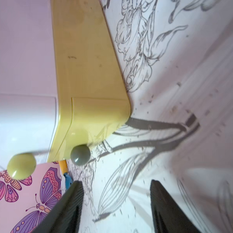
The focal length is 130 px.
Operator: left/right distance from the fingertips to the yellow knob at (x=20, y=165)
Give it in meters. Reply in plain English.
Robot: The off-center distance of the yellow knob at (x=20, y=165) from the gripper centerline is 0.111 m to the left.
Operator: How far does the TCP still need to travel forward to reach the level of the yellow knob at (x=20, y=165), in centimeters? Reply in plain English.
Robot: Along where the gripper points, the separation between its tips and the yellow knob at (x=20, y=165) is 4.6 cm.
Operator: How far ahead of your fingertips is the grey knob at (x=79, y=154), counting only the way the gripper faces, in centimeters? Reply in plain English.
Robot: Depth-wise, along the approach, the grey knob at (x=79, y=154) lies in front of the fingers by 7.4 cm.
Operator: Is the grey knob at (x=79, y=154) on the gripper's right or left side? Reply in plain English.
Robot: The grey knob at (x=79, y=154) lies to the gripper's left.
